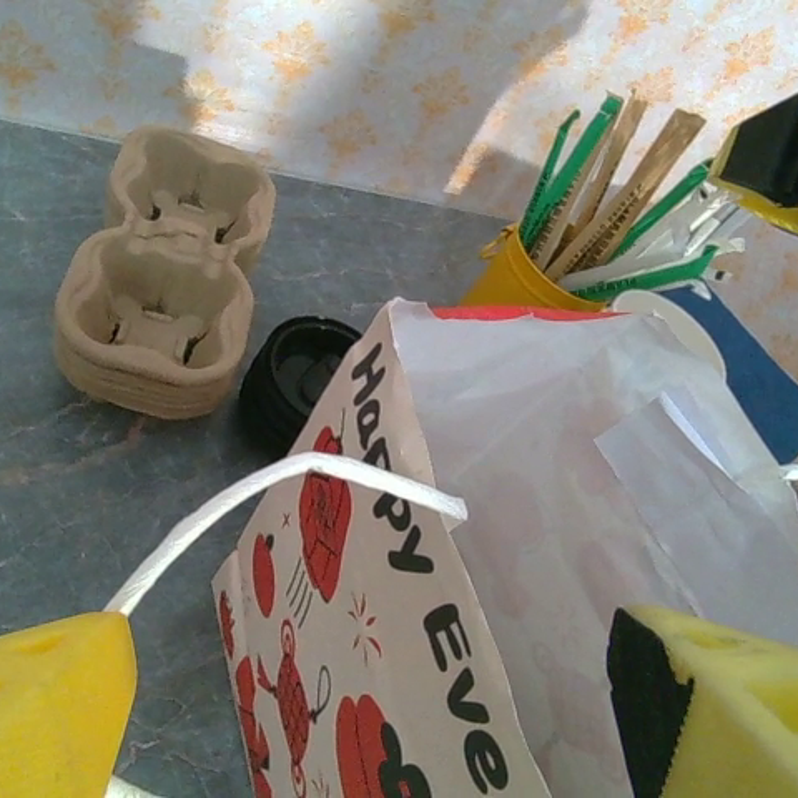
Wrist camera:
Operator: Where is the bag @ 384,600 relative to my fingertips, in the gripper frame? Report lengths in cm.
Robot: 0.5 centimeters right, 5.1 centimeters down and 6.4 centimeters forward
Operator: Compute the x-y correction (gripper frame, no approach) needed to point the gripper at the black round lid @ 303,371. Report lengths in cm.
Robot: 4.3 centimeters left and 9.9 centimeters down
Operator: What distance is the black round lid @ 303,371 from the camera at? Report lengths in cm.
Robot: 43.3 centimeters
